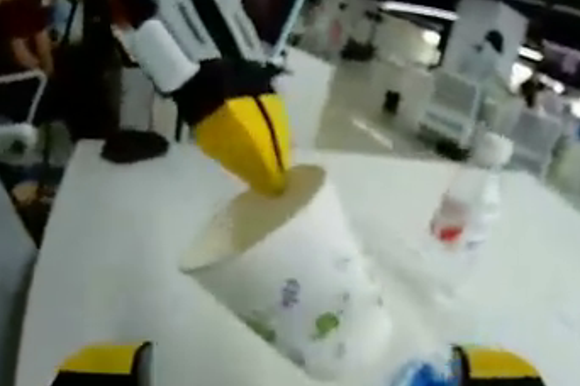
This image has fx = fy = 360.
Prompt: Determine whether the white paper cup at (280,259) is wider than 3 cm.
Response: Yes.

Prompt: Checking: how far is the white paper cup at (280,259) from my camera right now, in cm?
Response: 12.1 cm.

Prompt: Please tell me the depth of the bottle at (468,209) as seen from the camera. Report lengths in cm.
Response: 30.7 cm.

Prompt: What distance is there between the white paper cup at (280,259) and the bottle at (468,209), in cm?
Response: 24.9 cm.

